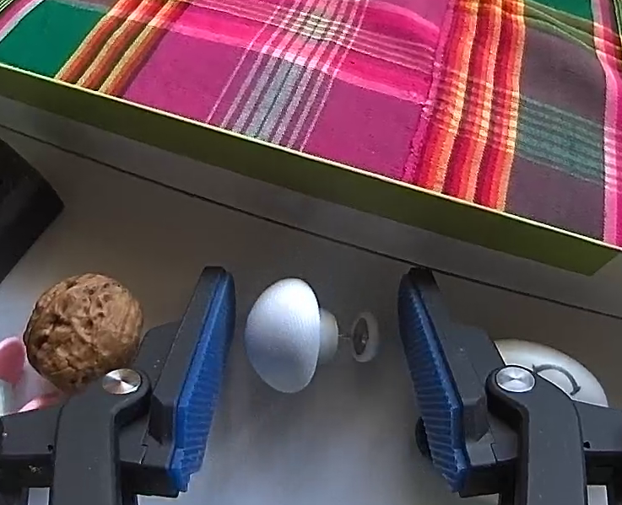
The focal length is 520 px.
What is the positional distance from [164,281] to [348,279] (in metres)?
0.05

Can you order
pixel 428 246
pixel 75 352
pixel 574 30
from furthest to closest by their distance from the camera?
1. pixel 574 30
2. pixel 428 246
3. pixel 75 352

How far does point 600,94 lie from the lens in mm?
171

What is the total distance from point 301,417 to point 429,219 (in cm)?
5.7

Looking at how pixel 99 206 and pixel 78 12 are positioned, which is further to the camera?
pixel 78 12

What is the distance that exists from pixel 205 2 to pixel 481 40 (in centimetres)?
10.8

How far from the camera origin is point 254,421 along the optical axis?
0.402ft

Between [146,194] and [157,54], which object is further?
[157,54]

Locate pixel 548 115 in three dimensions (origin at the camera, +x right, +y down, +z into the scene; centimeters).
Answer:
(8.6, -4.6, 16.7)

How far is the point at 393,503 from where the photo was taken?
11.6cm

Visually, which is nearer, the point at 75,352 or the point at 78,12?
the point at 75,352

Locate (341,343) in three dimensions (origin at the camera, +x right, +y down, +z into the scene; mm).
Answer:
(8, 23, 131)

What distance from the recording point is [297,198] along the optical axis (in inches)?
4.99

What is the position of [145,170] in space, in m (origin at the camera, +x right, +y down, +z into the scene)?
(-0.046, -0.022, 0.139)

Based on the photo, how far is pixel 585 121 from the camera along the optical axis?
0.547ft

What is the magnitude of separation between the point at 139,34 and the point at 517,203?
0.14 metres

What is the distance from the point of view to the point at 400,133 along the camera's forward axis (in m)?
0.16

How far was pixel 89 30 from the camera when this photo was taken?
0.558 feet

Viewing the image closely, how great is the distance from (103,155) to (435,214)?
9.3 centimetres

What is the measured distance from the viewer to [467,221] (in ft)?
0.37

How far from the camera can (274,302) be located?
109mm

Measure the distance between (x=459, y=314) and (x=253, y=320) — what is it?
2.21 inches

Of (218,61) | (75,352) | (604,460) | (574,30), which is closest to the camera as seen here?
(604,460)
